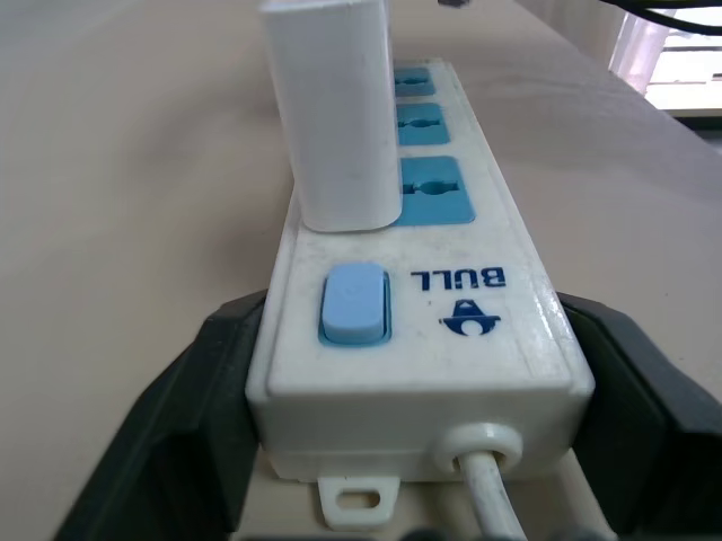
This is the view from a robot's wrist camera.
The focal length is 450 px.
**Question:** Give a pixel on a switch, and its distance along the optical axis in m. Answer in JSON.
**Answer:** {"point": [355, 302], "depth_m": 0.080}

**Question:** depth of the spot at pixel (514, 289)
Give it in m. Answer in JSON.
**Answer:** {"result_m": 0.083}

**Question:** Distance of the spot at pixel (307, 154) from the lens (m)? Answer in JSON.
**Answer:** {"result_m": 0.088}

